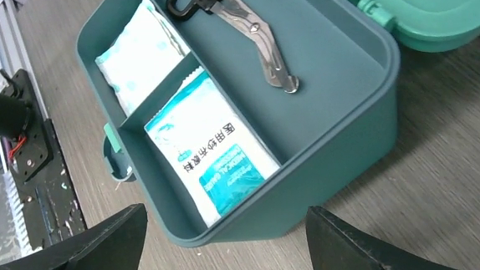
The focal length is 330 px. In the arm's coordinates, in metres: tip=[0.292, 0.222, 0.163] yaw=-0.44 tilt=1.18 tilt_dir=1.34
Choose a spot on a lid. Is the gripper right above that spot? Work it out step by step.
Lid: at (436, 10)
Going straight down, the gripper lands at: (306, 234)
Error right in the image ≈ 0.103 m
Error up in the image ≈ 0.108 m
Image right, in the arm's axes = (cos(yaw), sin(yaw)) = (cos(-0.44), sin(-0.44)) = (0.905, -0.426)
Image up, in the arm's axes = (-sin(yaw), cos(yaw)) = (0.426, 0.905)
Move = error right · image right + error up · image up = 0.103 · (0.905, -0.426) + 0.108 · (0.426, 0.905) = (0.139, 0.054) m
Target = tip + move = (0.292, 0.222) + (0.139, 0.054) = (0.431, 0.276) m
Distance to move = √(0.139² + 0.054²) = 0.149 m
Lined up (within 0.02 m)? 0.149 ≥ 0.02, so no
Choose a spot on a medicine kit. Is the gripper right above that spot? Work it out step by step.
Medicine kit: at (266, 86)
Going straight down, the gripper lands at: (306, 234)
Error right in the image ≈ 0.007 m, after correcting for the viewing angle (in raw pixels, the point is left of the landing spot)
Error up in the image ≈ 0.084 m
Image right, in the arm's axes = (cos(yaw), sin(yaw)) = (cos(-0.44), sin(-0.44)) = (0.905, -0.426)
Image up, in the arm's axes = (-sin(yaw), cos(yaw)) = (0.426, 0.905)
Move = error right · image right + error up · image up = 0.007 · (0.905, -0.426) + 0.084 · (0.426, 0.905) = (0.042, 0.073) m
Target = tip + move = (0.292, 0.222) + (0.042, 0.073) = (0.334, 0.295) m
Distance to move = √(0.042² + 0.073²) = 0.084 m
Lined up (within 0.02 m)? 0.084 ≥ 0.02, so no
